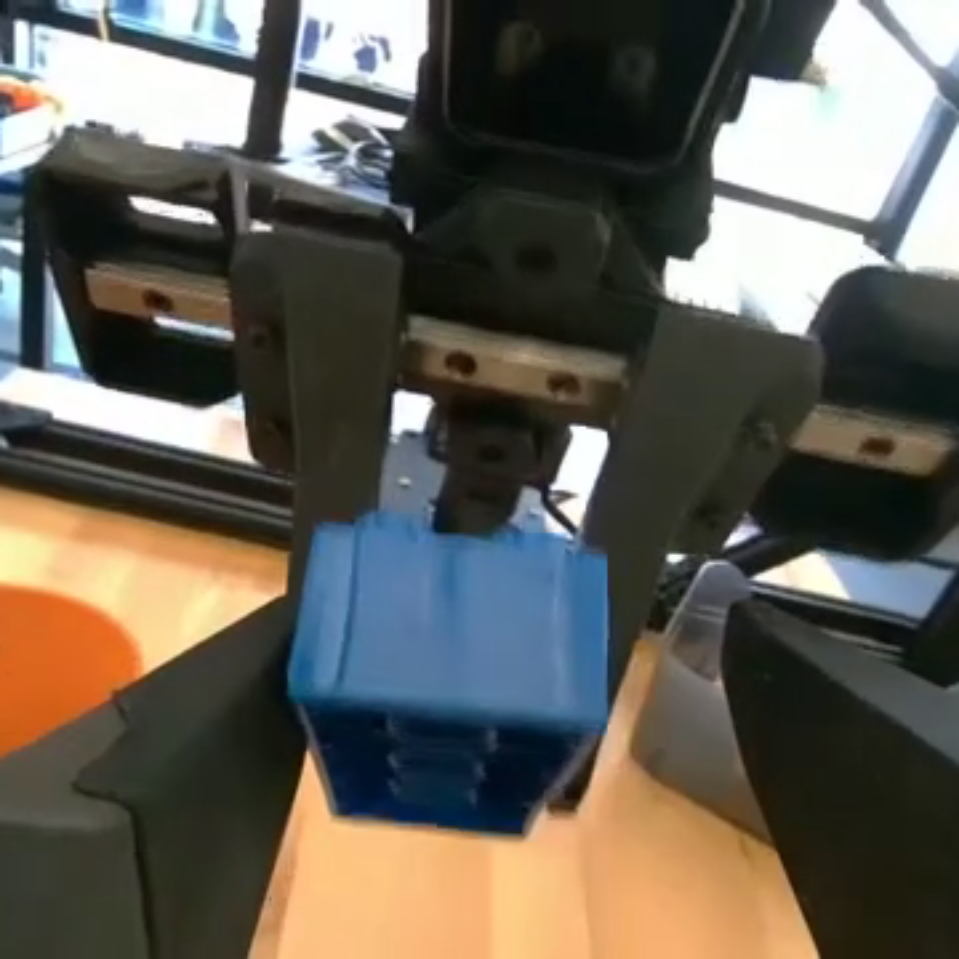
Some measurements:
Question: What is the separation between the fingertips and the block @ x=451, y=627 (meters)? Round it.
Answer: 0.03

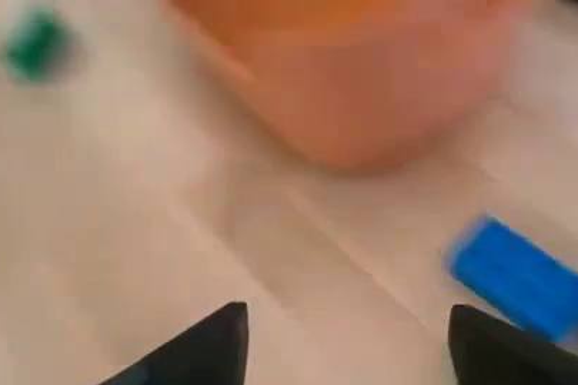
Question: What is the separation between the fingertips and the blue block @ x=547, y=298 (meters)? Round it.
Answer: 0.14

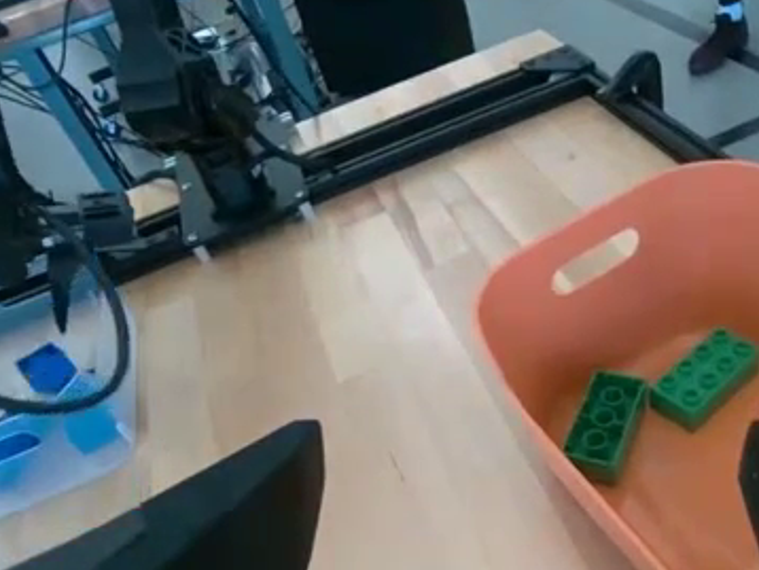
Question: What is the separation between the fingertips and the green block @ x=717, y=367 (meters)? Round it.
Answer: 0.32

